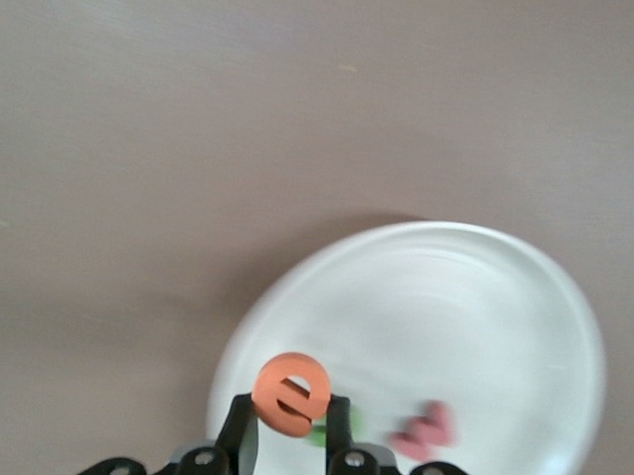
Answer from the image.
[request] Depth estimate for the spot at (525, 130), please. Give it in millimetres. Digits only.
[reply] 234
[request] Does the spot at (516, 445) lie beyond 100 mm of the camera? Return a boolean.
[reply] true
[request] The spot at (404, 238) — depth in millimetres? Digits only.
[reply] 216
